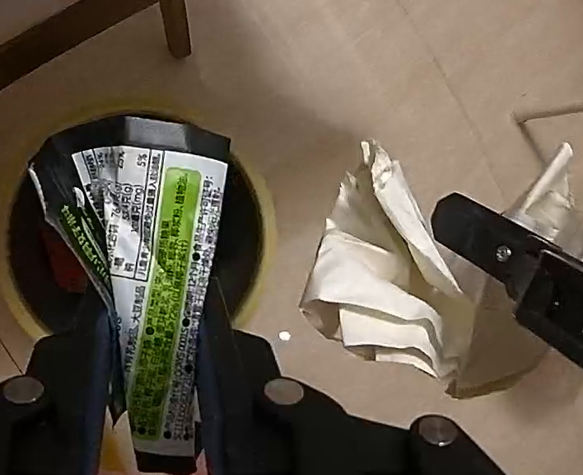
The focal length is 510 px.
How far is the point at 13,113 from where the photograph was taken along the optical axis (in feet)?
1.875

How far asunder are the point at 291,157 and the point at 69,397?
2.095 feet

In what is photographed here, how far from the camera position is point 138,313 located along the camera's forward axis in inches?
3.82

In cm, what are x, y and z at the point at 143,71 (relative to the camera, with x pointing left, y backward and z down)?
(19.1, -62.6, -22.0)

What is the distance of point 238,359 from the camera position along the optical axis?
0.090m

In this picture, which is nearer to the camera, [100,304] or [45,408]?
[45,408]

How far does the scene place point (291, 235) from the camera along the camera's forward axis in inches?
27.56

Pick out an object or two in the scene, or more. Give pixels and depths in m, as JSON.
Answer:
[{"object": "black-and-green snack wrapper", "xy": [153, 260], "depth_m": 0.097}]

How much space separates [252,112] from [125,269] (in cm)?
60.8

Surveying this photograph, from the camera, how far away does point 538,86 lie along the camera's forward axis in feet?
2.847

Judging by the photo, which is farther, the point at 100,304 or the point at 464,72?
the point at 464,72

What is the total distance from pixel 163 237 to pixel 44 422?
43 mm

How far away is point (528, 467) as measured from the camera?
89.8 cm

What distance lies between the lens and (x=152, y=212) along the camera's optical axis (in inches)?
3.75

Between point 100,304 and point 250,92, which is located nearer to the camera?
point 100,304

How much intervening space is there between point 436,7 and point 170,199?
2.737ft

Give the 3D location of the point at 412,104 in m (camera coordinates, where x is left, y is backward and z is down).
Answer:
(-0.198, -0.765, -0.198)

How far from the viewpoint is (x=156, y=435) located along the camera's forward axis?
100 mm
